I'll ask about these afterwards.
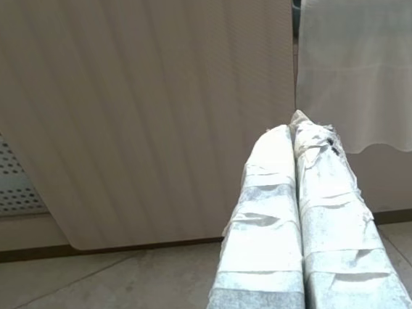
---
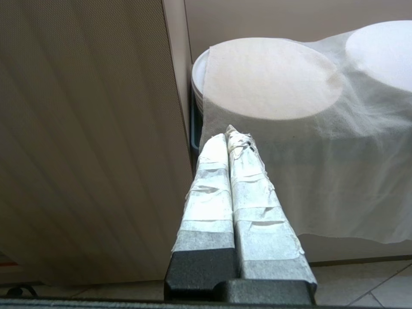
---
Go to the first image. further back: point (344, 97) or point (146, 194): point (146, 194)
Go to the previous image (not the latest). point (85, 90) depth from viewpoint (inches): 24
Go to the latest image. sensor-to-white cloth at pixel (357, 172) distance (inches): 16
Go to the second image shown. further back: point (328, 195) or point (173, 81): point (328, 195)
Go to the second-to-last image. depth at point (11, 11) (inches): 21
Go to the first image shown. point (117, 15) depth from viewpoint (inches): 21
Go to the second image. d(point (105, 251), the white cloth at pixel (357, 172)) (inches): 19
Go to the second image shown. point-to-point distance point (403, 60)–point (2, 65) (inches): 22
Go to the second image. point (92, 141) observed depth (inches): 14
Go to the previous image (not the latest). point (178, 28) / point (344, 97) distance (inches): 9
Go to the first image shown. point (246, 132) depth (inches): 26
